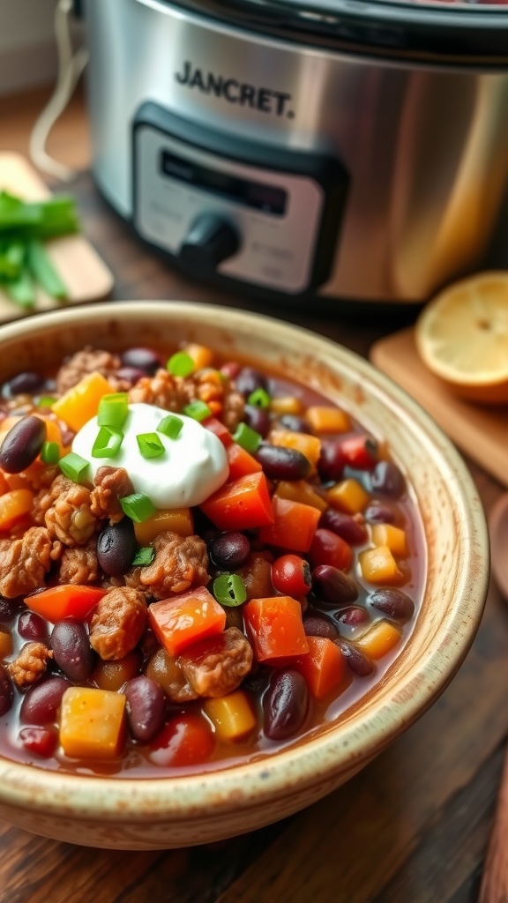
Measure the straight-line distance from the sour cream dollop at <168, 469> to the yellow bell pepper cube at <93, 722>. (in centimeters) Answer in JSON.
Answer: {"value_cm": 7.3}
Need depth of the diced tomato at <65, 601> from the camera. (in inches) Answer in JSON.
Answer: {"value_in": 13.1}
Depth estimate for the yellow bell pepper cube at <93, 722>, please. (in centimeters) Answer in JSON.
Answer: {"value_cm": 31.2}
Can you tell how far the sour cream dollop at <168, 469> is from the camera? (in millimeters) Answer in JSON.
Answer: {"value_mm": 340}
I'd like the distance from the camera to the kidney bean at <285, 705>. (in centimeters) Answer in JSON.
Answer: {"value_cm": 31.9}
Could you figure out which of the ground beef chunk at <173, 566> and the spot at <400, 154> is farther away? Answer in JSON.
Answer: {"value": "spot at <400, 154>"}
